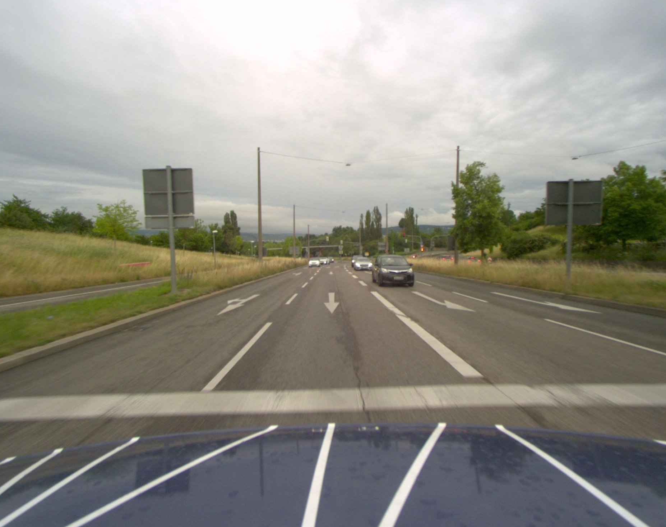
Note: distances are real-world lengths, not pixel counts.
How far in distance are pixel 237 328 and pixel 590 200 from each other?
1458 cm

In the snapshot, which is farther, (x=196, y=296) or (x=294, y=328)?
(x=196, y=296)

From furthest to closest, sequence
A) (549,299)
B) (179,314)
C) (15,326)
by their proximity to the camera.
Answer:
(549,299), (179,314), (15,326)

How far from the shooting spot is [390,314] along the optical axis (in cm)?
927

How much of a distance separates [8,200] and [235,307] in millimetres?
80317

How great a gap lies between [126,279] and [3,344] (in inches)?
565

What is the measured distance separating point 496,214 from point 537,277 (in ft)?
27.7

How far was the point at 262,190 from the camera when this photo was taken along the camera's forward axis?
31.3 metres

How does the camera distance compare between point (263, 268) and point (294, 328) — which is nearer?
point (294, 328)

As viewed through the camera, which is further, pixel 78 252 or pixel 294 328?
pixel 78 252

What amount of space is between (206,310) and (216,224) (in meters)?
41.1

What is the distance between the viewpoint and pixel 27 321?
8102 mm

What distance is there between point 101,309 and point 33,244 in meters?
18.8

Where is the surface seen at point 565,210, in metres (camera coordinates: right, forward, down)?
(9.52, 13.40, -2.19)

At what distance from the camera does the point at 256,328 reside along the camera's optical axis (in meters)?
7.67

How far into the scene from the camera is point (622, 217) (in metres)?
34.4

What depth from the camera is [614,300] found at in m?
11.0

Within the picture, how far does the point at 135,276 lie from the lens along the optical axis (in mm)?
19763

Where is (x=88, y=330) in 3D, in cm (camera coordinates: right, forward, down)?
(-542, 725, 146)

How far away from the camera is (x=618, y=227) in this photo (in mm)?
34910

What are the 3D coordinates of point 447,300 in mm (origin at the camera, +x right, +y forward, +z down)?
(4274, 12224, 1373)

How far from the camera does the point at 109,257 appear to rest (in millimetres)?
24603

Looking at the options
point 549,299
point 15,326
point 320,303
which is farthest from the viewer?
point 549,299
